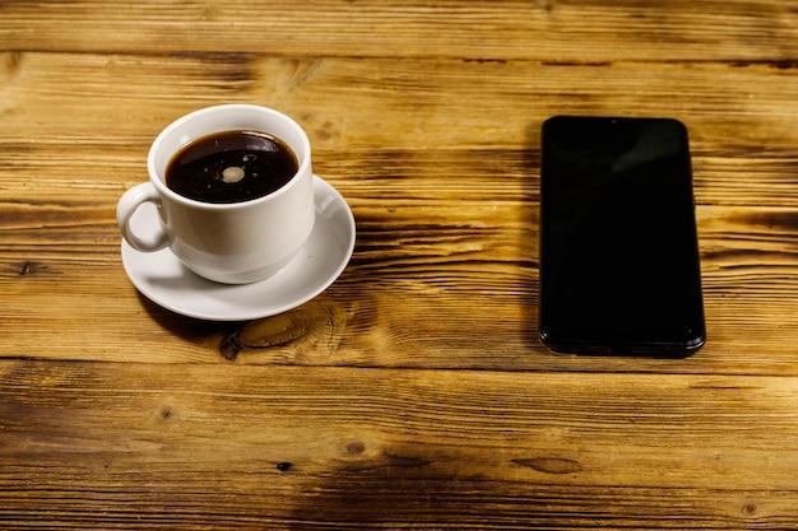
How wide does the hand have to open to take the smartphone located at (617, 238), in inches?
Just about 3.1 in.
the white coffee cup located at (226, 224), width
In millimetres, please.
Close to 93 mm.
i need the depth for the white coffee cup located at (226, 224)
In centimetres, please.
61.2 cm or so.
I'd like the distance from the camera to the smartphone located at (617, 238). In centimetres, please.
It's 66.8 cm away.
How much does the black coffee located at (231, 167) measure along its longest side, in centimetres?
close to 6.3 cm
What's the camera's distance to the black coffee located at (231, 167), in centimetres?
The camera is 64.1 cm from the black coffee located at (231, 167).
